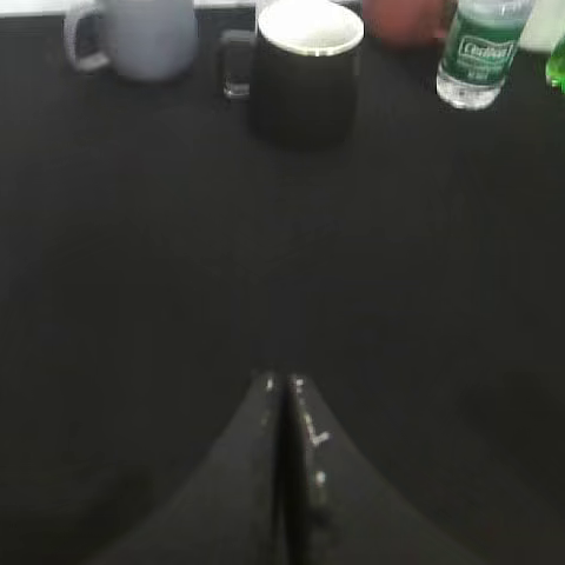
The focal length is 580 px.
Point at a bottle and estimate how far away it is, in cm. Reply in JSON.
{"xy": [486, 26], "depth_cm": 47.9}
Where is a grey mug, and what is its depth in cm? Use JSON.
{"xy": [148, 35], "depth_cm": 49.4}
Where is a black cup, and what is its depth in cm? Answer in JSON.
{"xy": [300, 91], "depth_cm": 43.4}
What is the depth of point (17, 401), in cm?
30.4
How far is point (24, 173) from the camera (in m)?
0.429
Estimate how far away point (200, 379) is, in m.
0.318
